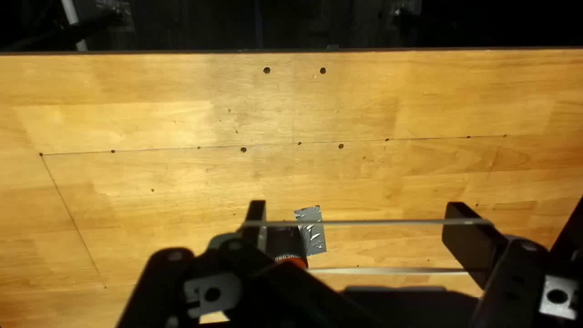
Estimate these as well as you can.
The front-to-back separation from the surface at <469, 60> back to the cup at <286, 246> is 8.9cm.
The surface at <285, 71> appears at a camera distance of 48.0cm.
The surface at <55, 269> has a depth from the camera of 63.9cm.
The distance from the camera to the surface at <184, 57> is 45.5cm.
